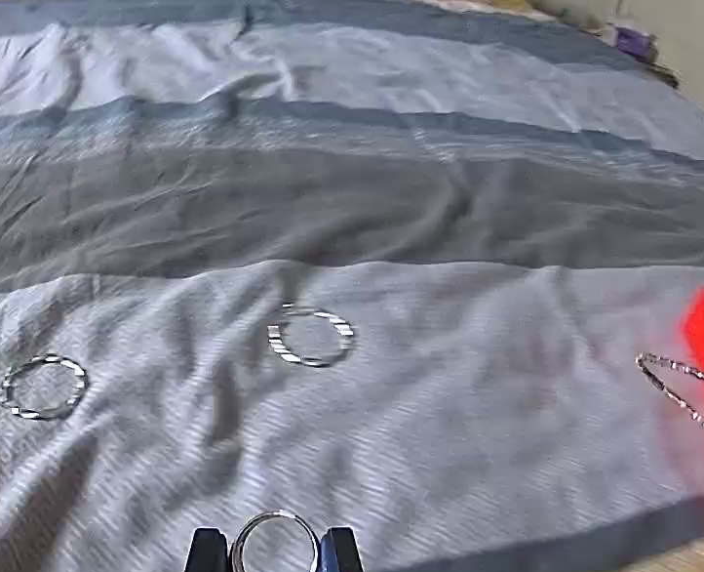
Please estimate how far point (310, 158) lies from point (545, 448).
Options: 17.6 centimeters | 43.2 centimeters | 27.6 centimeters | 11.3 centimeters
27.6 centimeters
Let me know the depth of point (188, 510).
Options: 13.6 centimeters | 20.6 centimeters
20.6 centimeters
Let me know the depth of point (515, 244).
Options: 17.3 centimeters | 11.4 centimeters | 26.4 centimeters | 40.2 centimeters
40.2 centimeters
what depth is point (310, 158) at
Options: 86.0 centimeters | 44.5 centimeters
44.5 centimeters
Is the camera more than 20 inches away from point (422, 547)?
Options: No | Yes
No
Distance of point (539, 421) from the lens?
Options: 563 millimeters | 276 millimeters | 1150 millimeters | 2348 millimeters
276 millimeters
